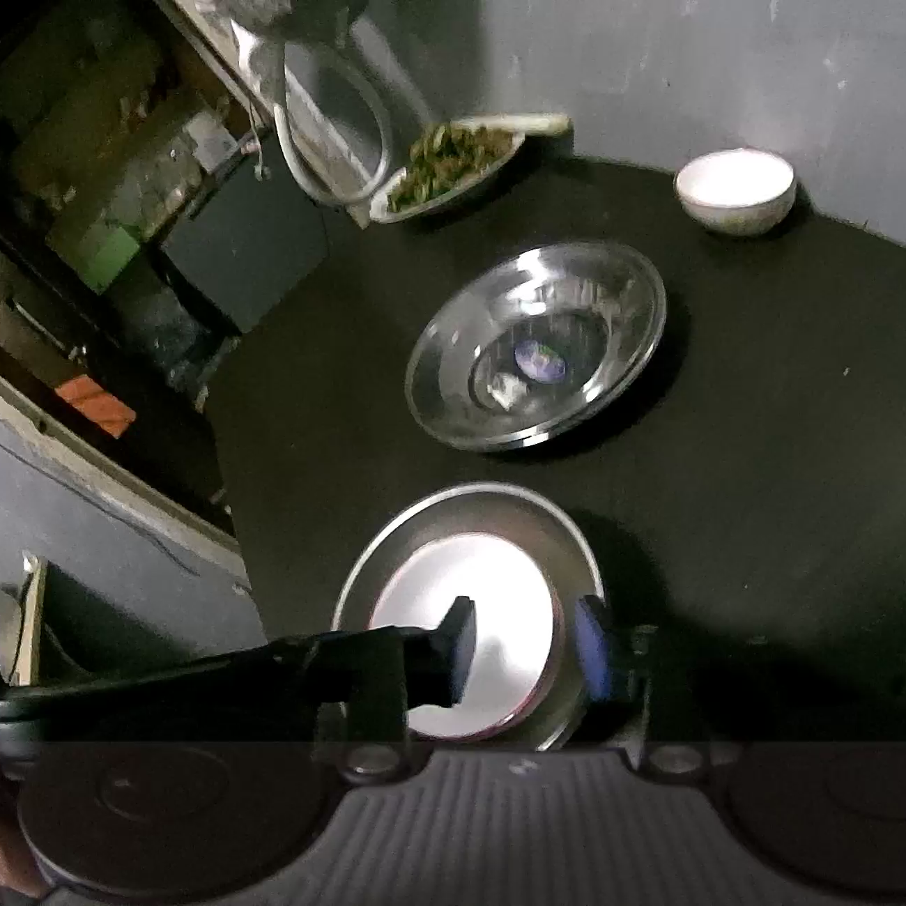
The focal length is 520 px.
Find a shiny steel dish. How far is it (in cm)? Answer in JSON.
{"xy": [589, 300], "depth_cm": 30.0}
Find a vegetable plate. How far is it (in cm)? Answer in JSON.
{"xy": [450, 164], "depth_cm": 45.6}
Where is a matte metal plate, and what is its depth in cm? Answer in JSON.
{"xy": [569, 537], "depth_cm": 17.3}
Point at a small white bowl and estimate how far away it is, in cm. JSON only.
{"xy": [736, 185], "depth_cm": 28.9}
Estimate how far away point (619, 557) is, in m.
0.230
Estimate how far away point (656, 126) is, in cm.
34.5
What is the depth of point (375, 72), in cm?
58.1
